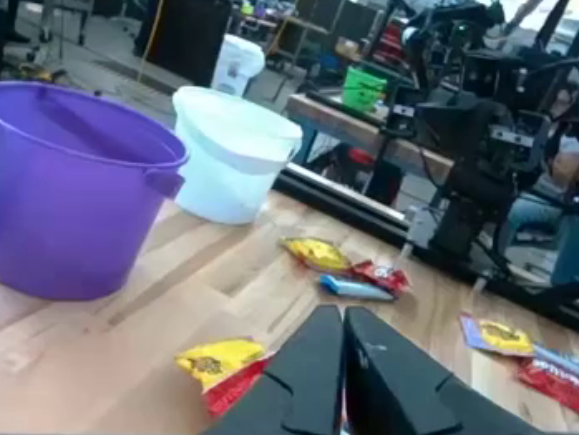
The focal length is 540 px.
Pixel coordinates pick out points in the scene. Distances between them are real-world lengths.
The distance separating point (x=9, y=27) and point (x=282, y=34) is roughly 207 centimeters.
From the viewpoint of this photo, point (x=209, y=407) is 31 centimeters away.
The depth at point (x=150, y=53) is 486 centimeters.
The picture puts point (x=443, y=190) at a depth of 74 centimeters.
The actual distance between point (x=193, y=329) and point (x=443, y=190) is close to 45 centimeters.
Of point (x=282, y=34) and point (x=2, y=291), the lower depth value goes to point (x=2, y=291).
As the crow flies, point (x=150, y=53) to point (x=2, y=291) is 485 centimeters.
